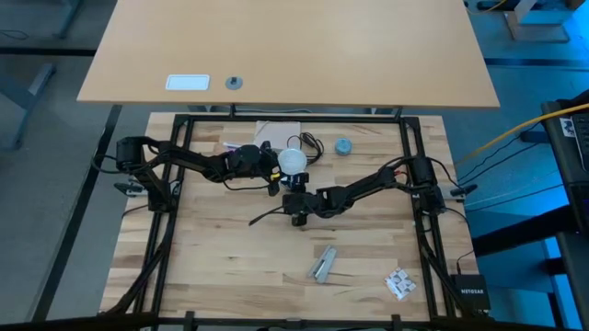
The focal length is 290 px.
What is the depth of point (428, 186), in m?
0.698
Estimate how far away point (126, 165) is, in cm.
68.6
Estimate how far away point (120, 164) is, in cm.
68.7
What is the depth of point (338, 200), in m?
0.833
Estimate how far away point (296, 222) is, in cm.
98.0
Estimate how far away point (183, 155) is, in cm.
76.4
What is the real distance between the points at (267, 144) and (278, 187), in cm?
15.1
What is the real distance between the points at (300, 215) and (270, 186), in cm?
15.9
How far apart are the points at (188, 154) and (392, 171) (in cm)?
53.1
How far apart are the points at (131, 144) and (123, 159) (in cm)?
4.2
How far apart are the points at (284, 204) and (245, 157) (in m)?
0.204
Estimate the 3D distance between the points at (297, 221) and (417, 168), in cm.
43.1
